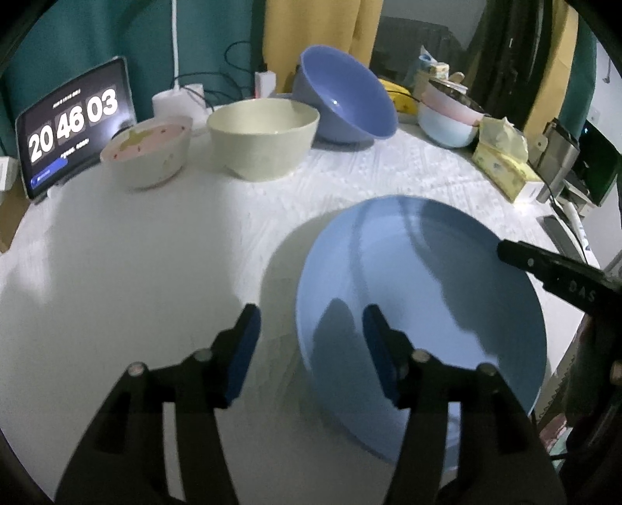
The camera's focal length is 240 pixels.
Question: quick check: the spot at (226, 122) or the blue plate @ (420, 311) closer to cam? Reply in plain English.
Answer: Depth-wise, of the spot at (226, 122) and the blue plate @ (420, 311), the nearer is the blue plate @ (420, 311).

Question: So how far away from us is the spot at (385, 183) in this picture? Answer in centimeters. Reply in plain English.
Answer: The estimated depth of the spot at (385, 183) from the camera is 26.1 cm.

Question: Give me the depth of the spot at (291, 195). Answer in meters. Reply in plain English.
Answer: The distance from the camera to the spot at (291, 195) is 0.234 m.

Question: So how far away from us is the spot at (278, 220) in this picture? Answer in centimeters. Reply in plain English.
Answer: The spot at (278, 220) lies at roughly 21.1 cm from the camera.

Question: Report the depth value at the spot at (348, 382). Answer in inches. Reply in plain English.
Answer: The spot at (348, 382) lies at roughly 4.5 in from the camera.

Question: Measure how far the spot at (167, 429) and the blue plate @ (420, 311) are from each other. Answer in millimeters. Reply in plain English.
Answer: The 3D distance between the spot at (167, 429) and the blue plate @ (420, 311) comes to 189 mm.

